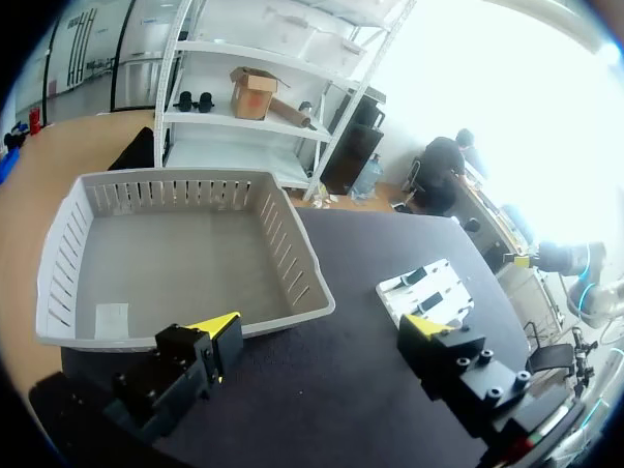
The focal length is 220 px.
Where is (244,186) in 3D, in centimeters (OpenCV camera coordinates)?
(-10.9, -7.6, 33.6)

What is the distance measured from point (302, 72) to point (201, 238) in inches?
64.41

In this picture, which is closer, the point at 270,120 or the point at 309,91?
the point at 270,120

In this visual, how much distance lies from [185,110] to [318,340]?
1286 mm

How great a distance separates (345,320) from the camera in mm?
289

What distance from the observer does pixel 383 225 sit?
50.5 centimetres

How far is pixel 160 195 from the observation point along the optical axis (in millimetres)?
274

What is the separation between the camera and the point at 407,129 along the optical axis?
6.834 feet

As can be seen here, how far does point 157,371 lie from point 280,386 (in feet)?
0.64

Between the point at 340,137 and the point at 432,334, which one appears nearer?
the point at 432,334

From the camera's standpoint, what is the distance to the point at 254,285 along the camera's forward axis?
0.904 ft

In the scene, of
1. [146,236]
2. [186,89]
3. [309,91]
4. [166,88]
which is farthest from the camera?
[309,91]

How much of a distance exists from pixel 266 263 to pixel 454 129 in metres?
3.08

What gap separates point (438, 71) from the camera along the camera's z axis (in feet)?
5.01

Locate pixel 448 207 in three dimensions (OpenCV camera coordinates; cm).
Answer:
(148.6, -29.4, 203.2)

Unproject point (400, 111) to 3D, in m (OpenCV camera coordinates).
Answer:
(0.916, -1.287, 1.878)

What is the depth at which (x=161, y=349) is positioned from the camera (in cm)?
6.0

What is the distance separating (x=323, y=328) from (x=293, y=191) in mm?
1576

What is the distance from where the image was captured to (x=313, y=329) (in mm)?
263

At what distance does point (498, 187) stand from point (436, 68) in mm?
1483

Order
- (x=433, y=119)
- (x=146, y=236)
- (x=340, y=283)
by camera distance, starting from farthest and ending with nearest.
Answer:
1. (x=433, y=119)
2. (x=340, y=283)
3. (x=146, y=236)

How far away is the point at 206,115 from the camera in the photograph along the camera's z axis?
0.97 m

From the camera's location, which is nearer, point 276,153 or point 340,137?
point 340,137
